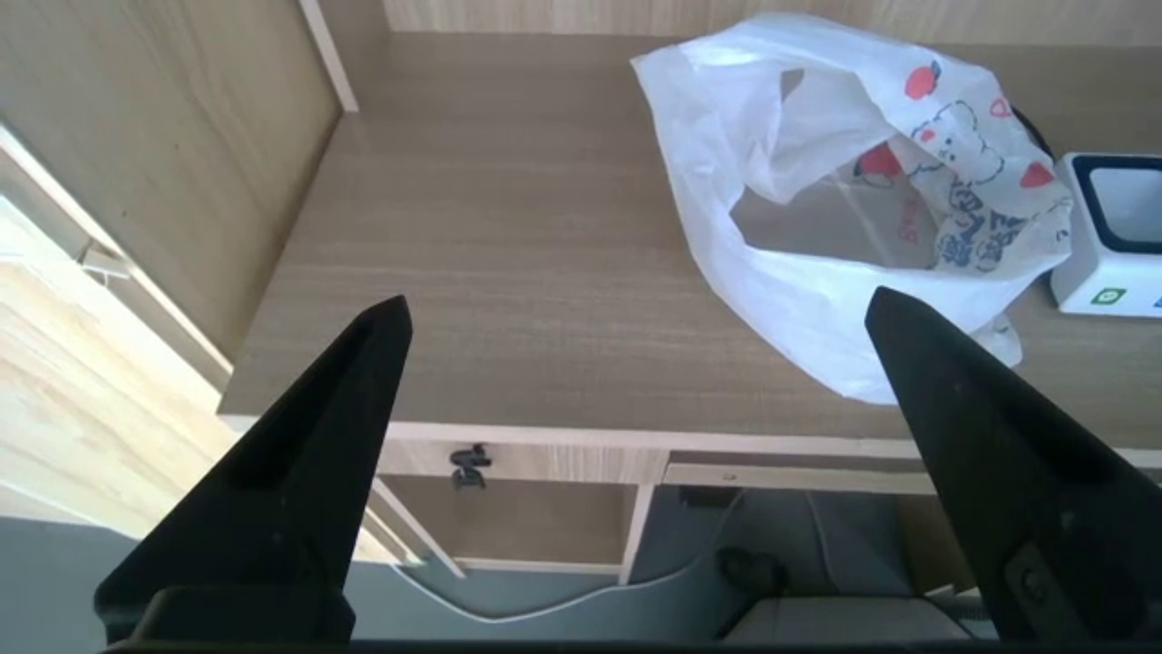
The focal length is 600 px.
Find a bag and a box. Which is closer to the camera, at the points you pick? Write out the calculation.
Bag: at (861, 171), depth ≈ 51.8 cm
Box: at (1108, 280), depth ≈ 41.1 cm
Comparison: 41.1 < 51.8
Closer to the camera: box
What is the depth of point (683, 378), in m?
0.41
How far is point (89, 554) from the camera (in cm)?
105.4
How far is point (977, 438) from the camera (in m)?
0.09
